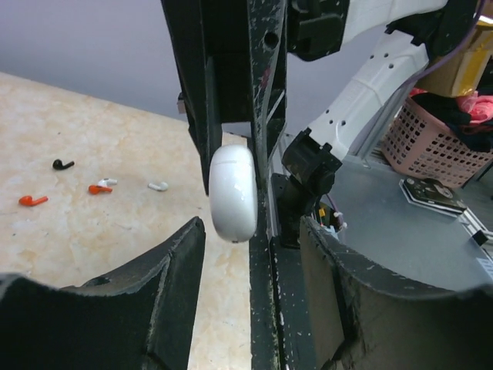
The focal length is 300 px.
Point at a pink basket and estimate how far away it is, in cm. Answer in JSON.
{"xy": [420, 146], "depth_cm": 79.2}
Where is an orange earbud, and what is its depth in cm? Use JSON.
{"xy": [26, 200], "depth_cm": 39.9}
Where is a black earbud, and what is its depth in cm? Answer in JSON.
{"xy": [58, 166], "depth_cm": 46.8}
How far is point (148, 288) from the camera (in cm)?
7.1
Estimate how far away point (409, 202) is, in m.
0.74
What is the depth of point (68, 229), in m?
0.40
